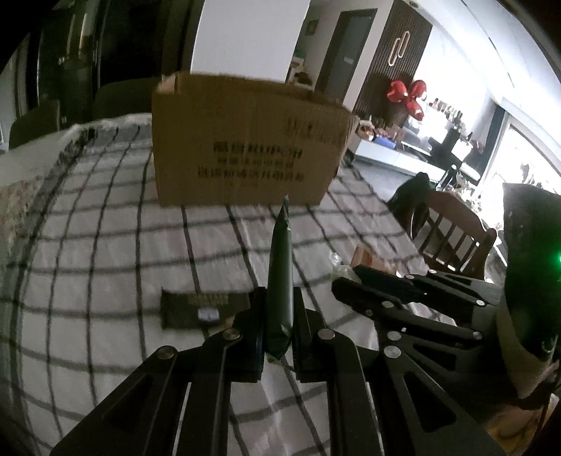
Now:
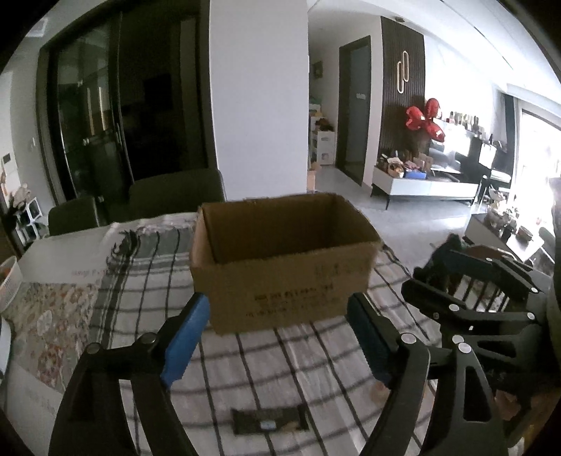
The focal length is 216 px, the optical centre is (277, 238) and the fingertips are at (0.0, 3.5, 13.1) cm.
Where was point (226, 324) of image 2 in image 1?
[172, 190]
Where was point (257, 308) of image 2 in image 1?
[213, 163]
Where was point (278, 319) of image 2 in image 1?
[234, 191]
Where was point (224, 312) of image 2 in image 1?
[174, 169]
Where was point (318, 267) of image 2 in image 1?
[291, 120]
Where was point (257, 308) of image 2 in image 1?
[213, 164]
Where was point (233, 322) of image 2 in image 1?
[181, 188]
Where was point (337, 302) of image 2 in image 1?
[302, 181]
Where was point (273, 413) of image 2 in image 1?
[215, 298]
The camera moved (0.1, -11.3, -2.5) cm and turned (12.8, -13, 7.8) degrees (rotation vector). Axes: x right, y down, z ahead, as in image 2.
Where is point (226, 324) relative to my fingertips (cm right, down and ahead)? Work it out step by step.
In image 1: (172, 190)
Lens distortion: too large to triangulate
Depth ≈ 28.2 cm
Right of the camera ≈ -7.2 cm
Down from the camera ≈ 12.2 cm
From the fingertips = (right, down, depth) - fingertips = (-7.2, 12.2, 28.2) - (0.0, 3.5, 13.1) = (-7.2, 8.7, 15.1) cm
Between the fingers? no
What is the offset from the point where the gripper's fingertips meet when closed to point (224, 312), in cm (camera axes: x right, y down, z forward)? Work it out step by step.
In image 1: (174, 169)
Lens distortion: too large to triangulate
Depth ≈ 26.3 cm
Right of the camera ≈ -6.9 cm
Down from the camera ≈ 9.6 cm
From the fingertips = (right, down, depth) - fingertips = (-6.9, 9.6, 26.3) - (0.0, 3.5, 13.1) = (-6.9, 6.1, 13.2) cm
Between the fingers? no
